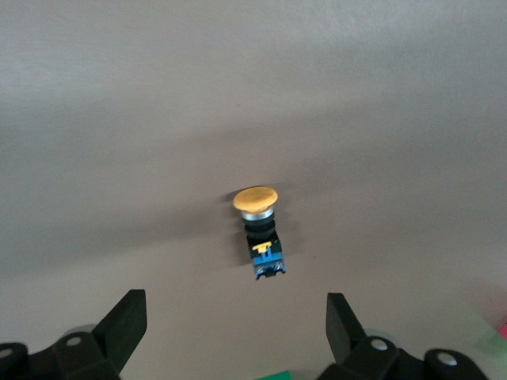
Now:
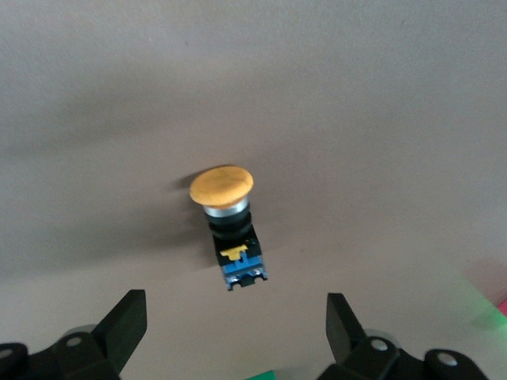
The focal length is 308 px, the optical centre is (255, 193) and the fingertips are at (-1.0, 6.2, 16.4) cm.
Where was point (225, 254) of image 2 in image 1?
[255, 248]
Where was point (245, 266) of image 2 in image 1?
[269, 260]
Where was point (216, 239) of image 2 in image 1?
[249, 238]
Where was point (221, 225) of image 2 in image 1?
[253, 226]
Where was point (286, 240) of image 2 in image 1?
[301, 247]
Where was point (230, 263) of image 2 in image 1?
[258, 256]
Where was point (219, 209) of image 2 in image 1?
[252, 214]
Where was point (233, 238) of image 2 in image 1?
[261, 238]
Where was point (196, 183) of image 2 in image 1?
[237, 196]
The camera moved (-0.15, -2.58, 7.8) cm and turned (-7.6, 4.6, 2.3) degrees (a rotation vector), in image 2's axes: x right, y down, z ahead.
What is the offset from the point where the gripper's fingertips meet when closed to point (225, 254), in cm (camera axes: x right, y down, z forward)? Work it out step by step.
Same point in image 1: (255, 248)
Lens distortion: small
Without the rotation = (255, 248) rotated by (7.6, -4.6, -2.3) degrees = (232, 207)
Shift in y = 207 - 254 = -47 px
Pixels from centre = 207 - 193 = 14 px
Depth = (focal length · move down - pixels from centre · move ahead) / shift = (308 · (-2.58) - 14 · 7.8) / (-47) = (-794.64 - 109.2) / (-47) = -903.84 / (-47) = 19.2 cm
Right of the camera = (x - centre x) · depth / focal length = (225 - 255) · 19.2 / 308 = -1.9 cm
Down from the camera = (y - centre y) · depth / focal length = (254 - 193) · 19.2 / 308 = 3.8 cm
Offset = (right, down, depth) - fingertips = (-1.9, 3.8, 19.2) - (-1.0, 6.2, 16.4) = (-0.9, -2.4, 2.8) cm
Between the fingers? no
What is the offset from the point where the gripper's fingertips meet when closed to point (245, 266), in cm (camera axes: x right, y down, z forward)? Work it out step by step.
Same point in image 1: (269, 260)
Lens distortion: small
Without the rotation = (269, 260) rotated by (7.6, -4.6, -2.3) degrees = (246, 218)
Shift in y = 218 - 266 = -48 px
Pixels from centre = 218 - 193 = 25 px
Depth = (focal length · move down - pixels from centre · move ahead) / shift = (308 · (-2.58) - 25 · 7.8) / (-48) = (-794.64 - 195) / (-48) = -989.64 / (-48) = 20.6 cm
Right of the camera = (x - centre x) · depth / focal length = (245 - 255) · 20.6 / 308 = -0.7 cm
Down from the camera = (y - centre y) · depth / focal length = (266 - 193) · 20.6 / 308 = 4.9 cm
Offset = (right, down, depth) - fingertips = (-0.7, 4.9, 20.6) - (-1.0, 6.2, 16.4) = (0.3, -1.3, 4.2) cm
Between the fingers? no
